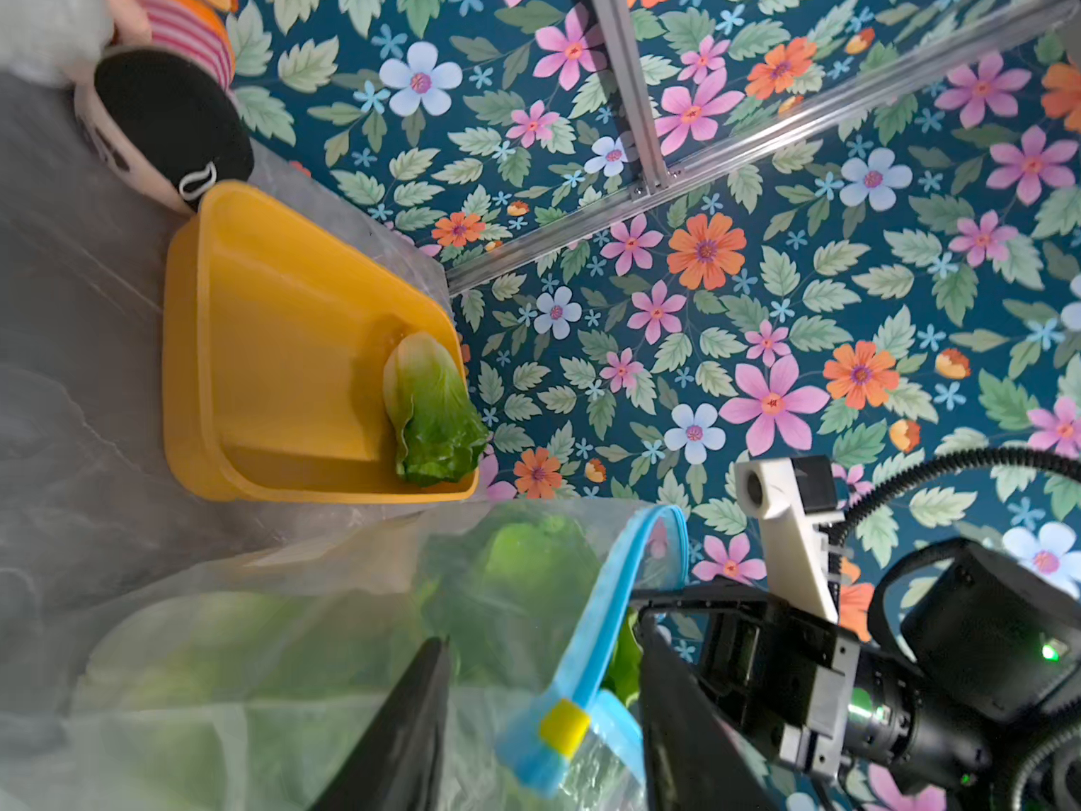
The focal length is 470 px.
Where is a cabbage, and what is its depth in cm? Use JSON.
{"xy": [440, 428], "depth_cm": 52.5}
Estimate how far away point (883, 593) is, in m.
0.271
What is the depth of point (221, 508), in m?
0.373
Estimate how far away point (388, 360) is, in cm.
59.7
